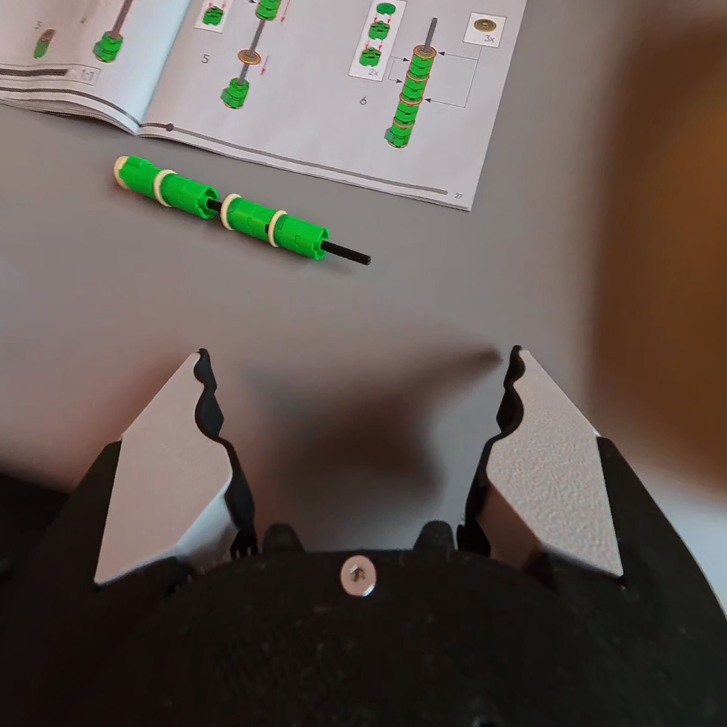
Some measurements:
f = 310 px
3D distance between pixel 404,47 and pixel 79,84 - 18.2 centimetres
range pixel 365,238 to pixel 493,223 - 6.8 centimetres
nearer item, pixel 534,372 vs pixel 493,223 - pixel 534,372
